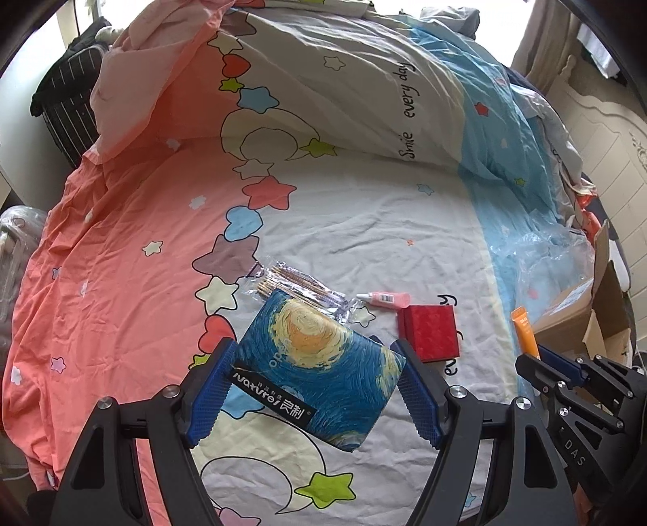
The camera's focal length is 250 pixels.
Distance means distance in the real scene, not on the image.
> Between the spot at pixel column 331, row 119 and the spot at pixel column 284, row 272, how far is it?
Close to 27.7 cm.
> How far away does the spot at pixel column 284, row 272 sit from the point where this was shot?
It's roughly 31.3 cm from the lens.
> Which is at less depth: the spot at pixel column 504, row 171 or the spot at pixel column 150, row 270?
The spot at pixel column 150, row 270 is nearer the lens.
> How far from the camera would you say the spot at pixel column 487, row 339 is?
Roughly 30.1 cm from the viewpoint.
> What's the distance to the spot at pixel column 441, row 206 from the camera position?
Roughly 40.1 cm.
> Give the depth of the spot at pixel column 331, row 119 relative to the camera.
Looks like 36.5 cm.
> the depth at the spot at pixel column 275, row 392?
That's 8.8 cm.
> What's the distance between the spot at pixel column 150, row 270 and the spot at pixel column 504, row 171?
Roughly 72.2 cm in a straight line.
